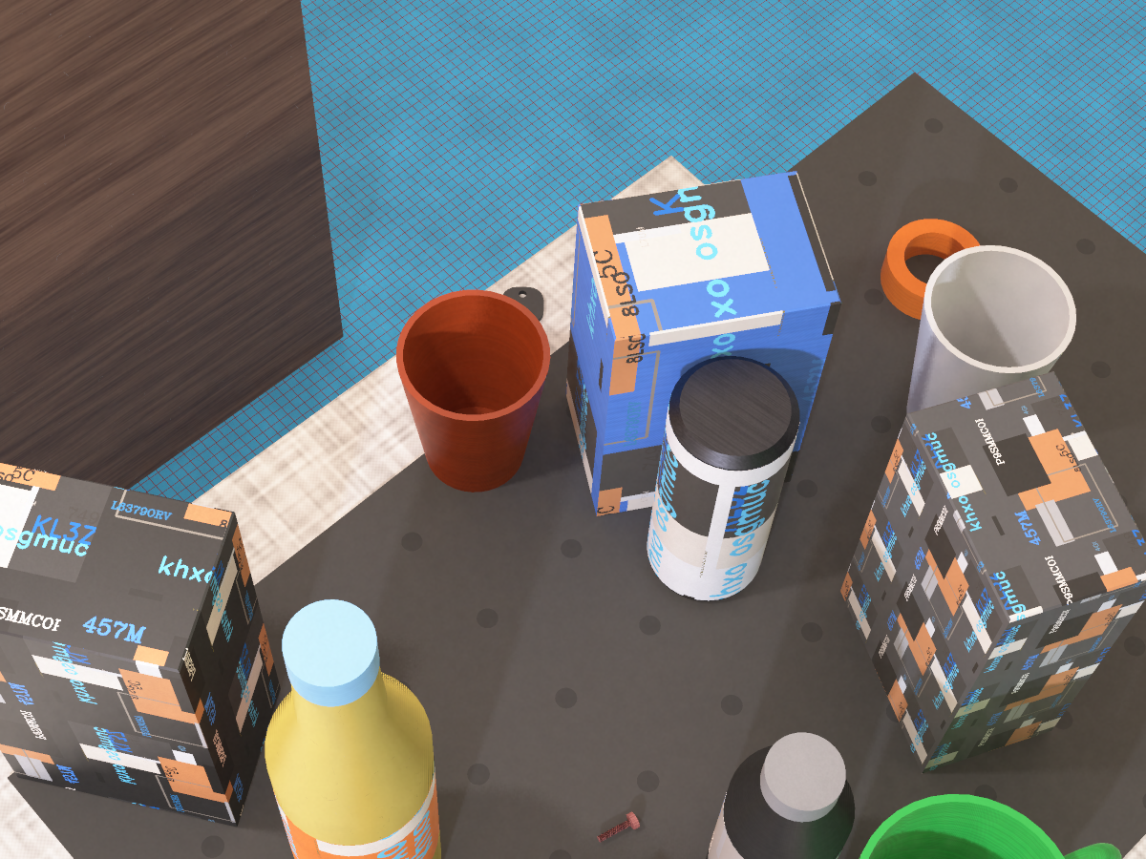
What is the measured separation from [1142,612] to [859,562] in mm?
143

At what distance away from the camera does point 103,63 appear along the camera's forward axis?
1191 millimetres

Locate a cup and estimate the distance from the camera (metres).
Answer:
(988, 324), 0.900 metres

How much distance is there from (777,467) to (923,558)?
0.068 meters

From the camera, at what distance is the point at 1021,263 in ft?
2.828

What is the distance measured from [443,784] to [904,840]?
0.655ft

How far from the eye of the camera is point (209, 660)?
704 millimetres

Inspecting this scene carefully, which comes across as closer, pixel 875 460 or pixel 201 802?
pixel 201 802

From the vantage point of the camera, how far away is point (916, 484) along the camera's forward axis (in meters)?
0.748

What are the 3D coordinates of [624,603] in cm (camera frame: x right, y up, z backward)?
(2.3, -7.9, -87.2)

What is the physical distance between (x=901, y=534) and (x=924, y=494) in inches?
1.60

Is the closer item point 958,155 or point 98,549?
point 98,549

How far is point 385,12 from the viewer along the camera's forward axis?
1835mm

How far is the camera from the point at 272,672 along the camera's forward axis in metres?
0.821

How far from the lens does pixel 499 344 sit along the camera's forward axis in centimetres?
87.4

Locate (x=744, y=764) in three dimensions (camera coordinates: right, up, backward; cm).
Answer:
(6.6, -12.9, -74.1)

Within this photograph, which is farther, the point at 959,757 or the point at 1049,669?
the point at 959,757

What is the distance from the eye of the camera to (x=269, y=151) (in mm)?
1384
